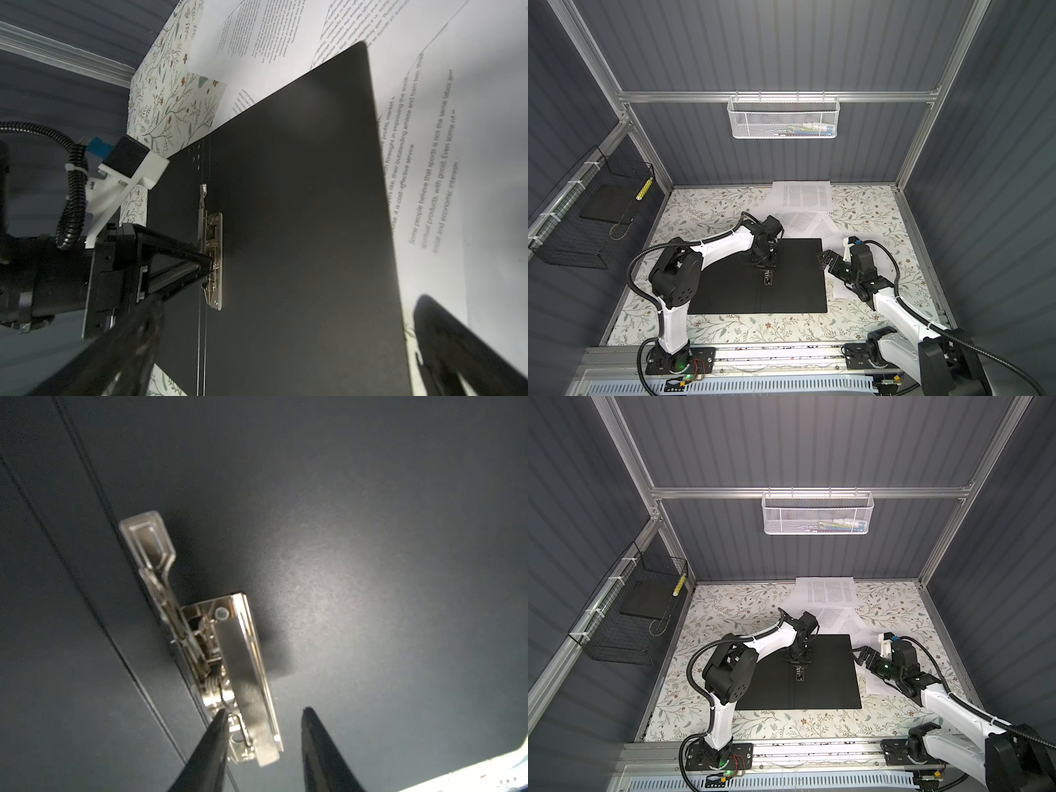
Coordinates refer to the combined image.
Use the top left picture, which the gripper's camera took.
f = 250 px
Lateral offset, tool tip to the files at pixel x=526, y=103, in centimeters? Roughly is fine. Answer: 11 cm right
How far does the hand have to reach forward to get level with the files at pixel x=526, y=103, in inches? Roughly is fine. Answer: About 2 in
